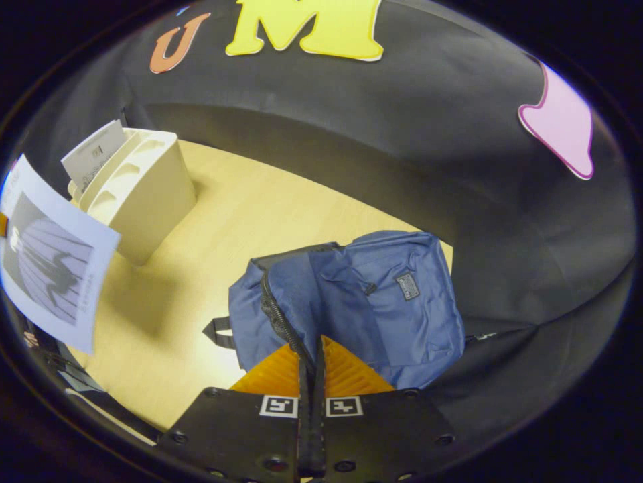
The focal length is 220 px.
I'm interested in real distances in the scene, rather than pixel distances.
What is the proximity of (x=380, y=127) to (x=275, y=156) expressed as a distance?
261 millimetres

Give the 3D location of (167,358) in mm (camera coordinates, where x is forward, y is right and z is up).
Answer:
(247, -266, -228)

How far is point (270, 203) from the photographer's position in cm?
43.7

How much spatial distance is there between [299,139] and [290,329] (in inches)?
15.51

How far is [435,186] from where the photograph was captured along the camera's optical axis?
337 mm

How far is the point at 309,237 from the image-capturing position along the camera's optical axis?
40.6cm

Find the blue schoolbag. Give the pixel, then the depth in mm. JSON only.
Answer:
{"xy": [381, 301], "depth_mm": 305}

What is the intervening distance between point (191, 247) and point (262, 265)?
16.0 centimetres

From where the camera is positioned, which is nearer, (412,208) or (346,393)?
(346,393)

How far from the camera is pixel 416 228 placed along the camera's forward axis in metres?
0.45

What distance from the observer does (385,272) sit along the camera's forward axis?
1.069 ft

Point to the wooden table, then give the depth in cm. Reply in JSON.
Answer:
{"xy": [232, 208], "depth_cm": 41.9}

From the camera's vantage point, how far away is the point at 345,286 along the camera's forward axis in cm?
31.2

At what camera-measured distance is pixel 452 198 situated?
0.34m

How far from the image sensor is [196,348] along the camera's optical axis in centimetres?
27.0

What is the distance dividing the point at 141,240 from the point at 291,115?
387 mm

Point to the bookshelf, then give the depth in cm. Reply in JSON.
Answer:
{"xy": [139, 187], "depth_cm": 23.5}

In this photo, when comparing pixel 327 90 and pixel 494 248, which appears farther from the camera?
pixel 494 248

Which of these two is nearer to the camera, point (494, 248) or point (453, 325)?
point (453, 325)

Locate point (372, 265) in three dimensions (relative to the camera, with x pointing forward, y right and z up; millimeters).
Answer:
(331, 81, -42)
